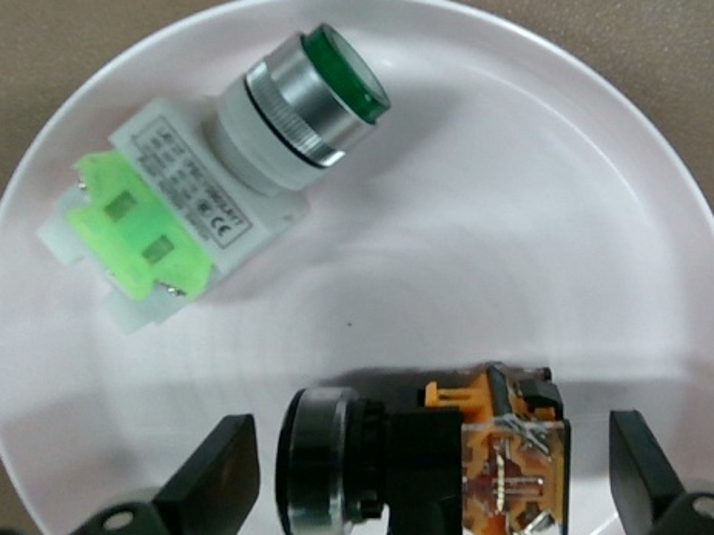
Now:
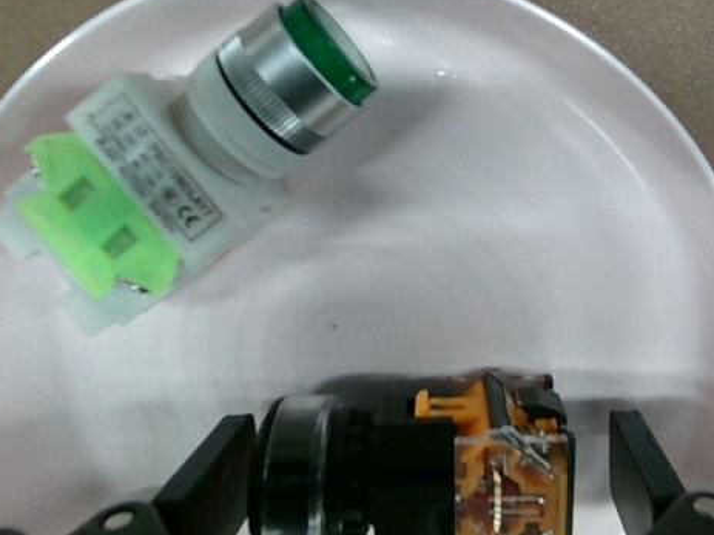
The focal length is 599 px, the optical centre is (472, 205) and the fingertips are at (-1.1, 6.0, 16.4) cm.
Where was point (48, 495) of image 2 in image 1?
[81, 477]
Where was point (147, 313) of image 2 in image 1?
[179, 313]
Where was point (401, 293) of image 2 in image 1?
[411, 293]
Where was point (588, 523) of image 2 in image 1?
[583, 503]
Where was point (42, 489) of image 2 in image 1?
[76, 472]
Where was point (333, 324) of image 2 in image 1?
[349, 322]
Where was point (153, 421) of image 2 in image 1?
[182, 412]
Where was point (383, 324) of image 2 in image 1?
[395, 321]
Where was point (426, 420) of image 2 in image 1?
[435, 409]
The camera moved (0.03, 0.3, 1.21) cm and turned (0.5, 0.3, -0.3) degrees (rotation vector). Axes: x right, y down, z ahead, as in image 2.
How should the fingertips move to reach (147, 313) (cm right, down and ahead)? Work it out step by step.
Same point in image 1: (179, 313)
Lens distortion: small
Corrected for the turn = (179, 313) rotated by (-0.5, -0.3, 0.3) degrees = (174, 317)
Parallax in x = 174 − 147 = 27 px
Pixels from centre = 174 − 472 = -298 px
Depth = (focal length × move right − pixels from centre × move ahead) ÷ parallax = (599 × 0.03 − (-298) × 1.21) ÷ 27 = (17.97 − (-360.58)) ÷ 27 = 378.55 ÷ 27 = 14.0 cm
Right of the camera = (x − centre x) × depth ÷ focal length = (147 − 472) × 14.0 ÷ 599 = -7.6 cm
Down from the camera = (y − centre y) × depth ÷ focal length = (313 − 205) × 14.0 ÷ 599 = 2.5 cm
Offset = (right, down, depth) − fingertips = (-7.6, 2.5, 14.0) − (-1.1, 6.0, 16.4) = (-6.5, -3.5, -2.4) cm
Between the fingers? no
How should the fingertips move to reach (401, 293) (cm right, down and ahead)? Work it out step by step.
Same point in image 1: (411, 293)
Lens distortion: small
Corrected for the turn = (411, 293) rotated by (-0.5, -0.3, 0.3) degrees = (407, 298)
Parallax in x = 407 − 401 = 6 px, too small to triangulate
Depth by eye ≈ 14.4 cm
Right of the camera = (x − centre x) × depth ÷ focal length = (401 − 472) × 14.4 ÷ 599 = -1.7 cm
Down from the camera = (y − centre y) × depth ÷ focal length = (293 − 205) × 14.4 ÷ 599 = 2.1 cm
Offset = (right, down, depth) − fingertips = (-1.7, 2.1, 14.4) − (-1.1, 6.0, 16.4) = (-0.6, -3.9, -2.0) cm
Between the fingers? no
